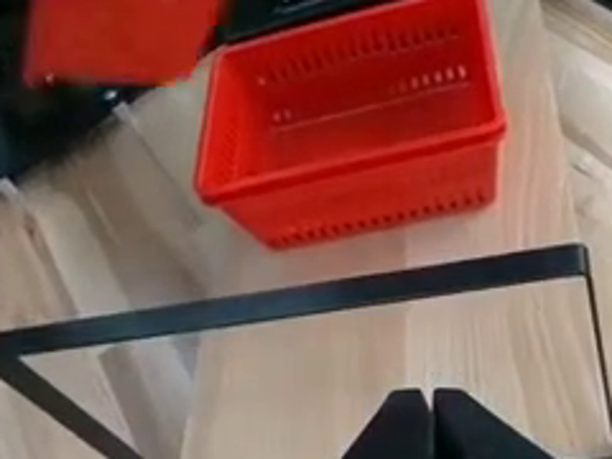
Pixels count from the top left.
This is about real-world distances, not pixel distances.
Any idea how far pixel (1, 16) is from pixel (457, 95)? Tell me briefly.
About 24.8 centimeters, straight-line.
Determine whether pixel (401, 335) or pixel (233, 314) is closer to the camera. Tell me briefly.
Pixel (233, 314).
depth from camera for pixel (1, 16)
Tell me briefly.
Around 35.1 centimeters.
